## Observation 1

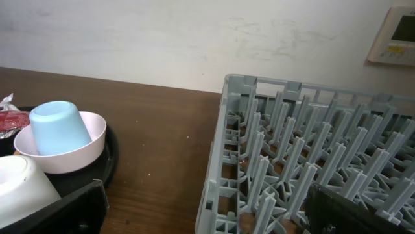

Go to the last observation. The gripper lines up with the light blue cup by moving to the left.
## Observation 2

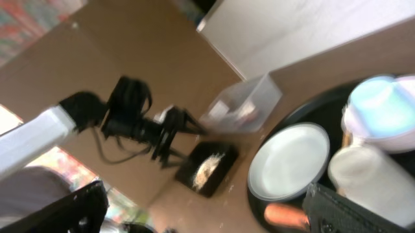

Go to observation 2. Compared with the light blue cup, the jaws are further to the left in the image.
